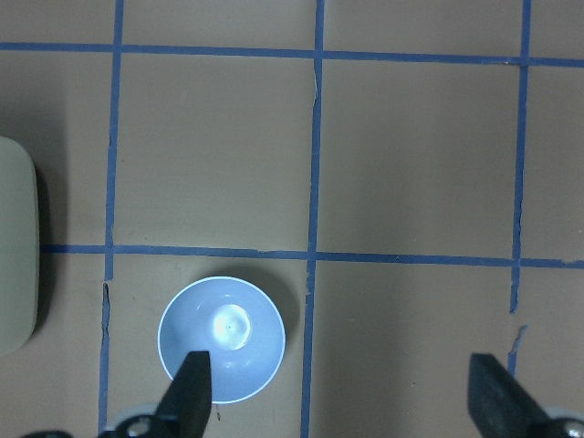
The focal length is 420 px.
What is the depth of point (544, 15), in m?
0.498
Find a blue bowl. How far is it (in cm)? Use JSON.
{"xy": [220, 315], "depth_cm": 49.8}
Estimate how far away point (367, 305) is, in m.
0.503
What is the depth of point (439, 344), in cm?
50.0
